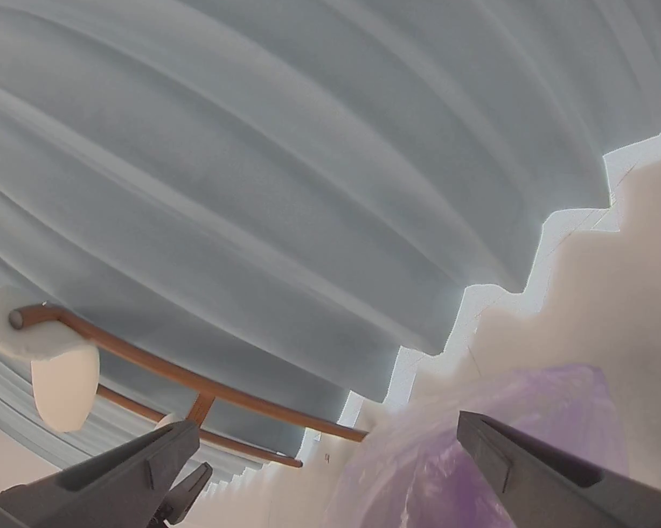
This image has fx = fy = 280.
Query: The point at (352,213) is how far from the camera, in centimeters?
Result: 45.4 cm.
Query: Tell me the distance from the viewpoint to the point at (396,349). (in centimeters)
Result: 62.4 cm.
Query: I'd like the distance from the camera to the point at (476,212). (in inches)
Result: 15.0 in.
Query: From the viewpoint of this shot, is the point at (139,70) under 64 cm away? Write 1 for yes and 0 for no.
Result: 1
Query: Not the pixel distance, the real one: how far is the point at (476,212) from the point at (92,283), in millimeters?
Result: 750 mm.
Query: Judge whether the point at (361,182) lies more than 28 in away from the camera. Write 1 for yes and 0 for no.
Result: 0
